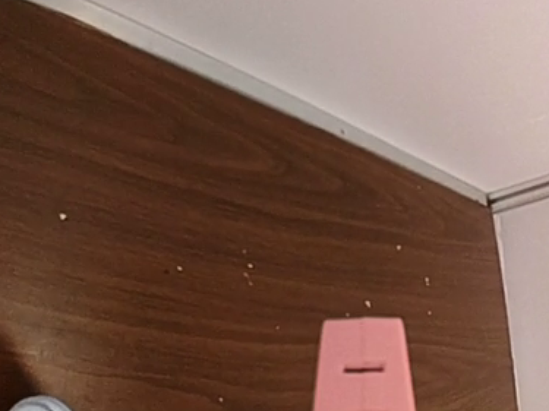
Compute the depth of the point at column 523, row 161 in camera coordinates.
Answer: 62.2 cm
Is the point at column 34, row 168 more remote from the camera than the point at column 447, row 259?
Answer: No
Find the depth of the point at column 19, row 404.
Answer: 20.8 cm
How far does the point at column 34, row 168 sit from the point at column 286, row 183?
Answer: 21.1 cm
